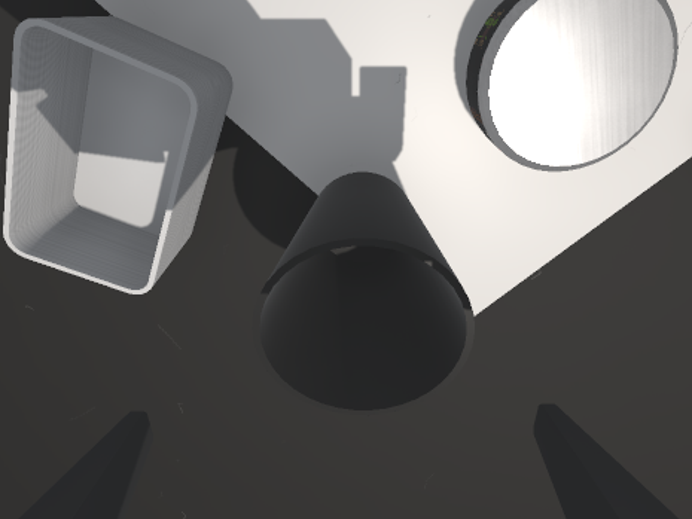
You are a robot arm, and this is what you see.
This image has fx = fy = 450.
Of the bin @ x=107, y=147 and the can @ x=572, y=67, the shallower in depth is the can.
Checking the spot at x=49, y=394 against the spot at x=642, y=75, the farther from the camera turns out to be the spot at x=49, y=394.
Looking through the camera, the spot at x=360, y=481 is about 39.2 cm away.
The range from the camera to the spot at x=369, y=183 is 22.9 cm.
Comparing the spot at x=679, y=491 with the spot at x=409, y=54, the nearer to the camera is the spot at x=409, y=54.
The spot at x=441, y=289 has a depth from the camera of 20.3 cm.
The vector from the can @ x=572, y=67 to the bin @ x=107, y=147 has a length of 23.7 cm.
